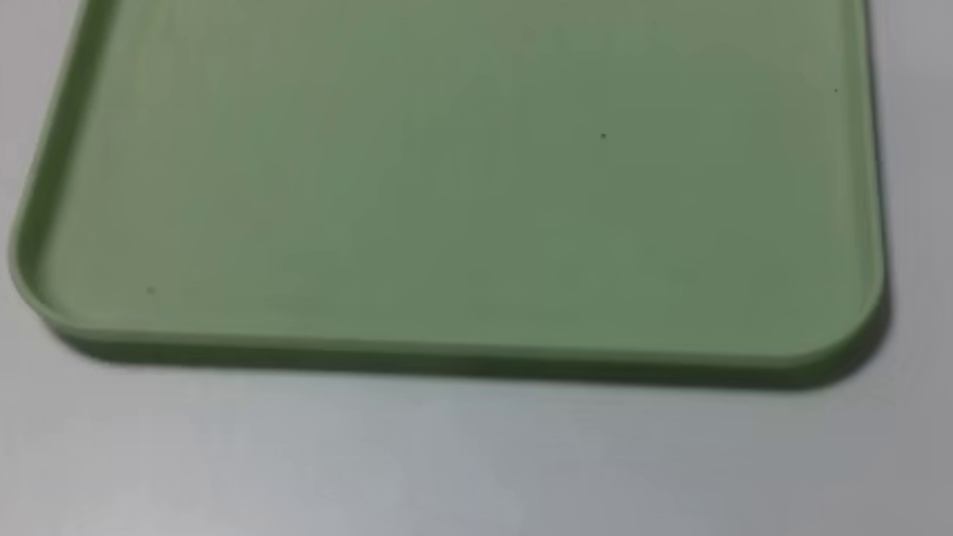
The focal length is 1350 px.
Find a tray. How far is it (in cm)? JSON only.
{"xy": [496, 36], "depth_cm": 45.4}
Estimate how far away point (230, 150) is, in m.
0.43
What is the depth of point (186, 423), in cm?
38.2
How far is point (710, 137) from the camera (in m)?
0.43
